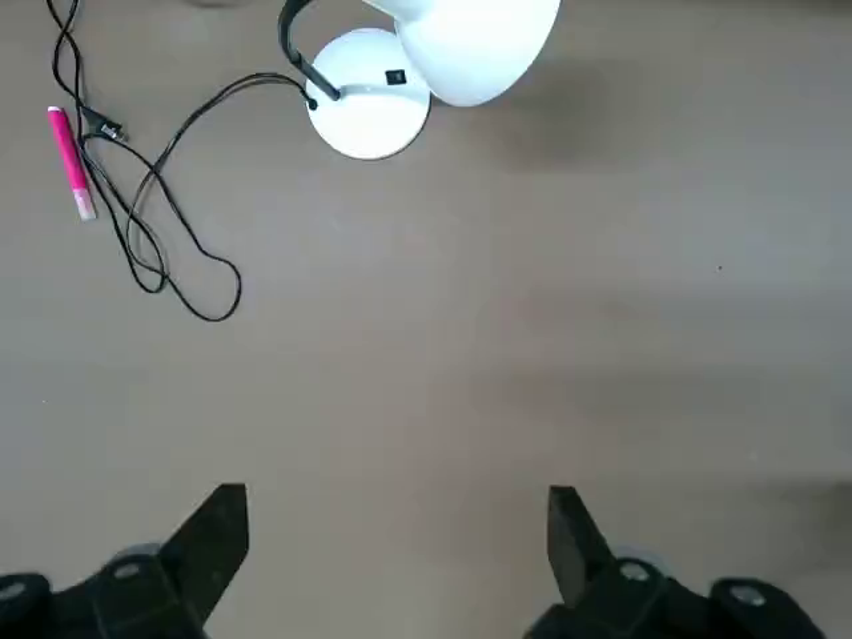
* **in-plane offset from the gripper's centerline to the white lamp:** right: 2.1 cm; up: 19.3 cm
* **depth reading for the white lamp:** 30.0 cm
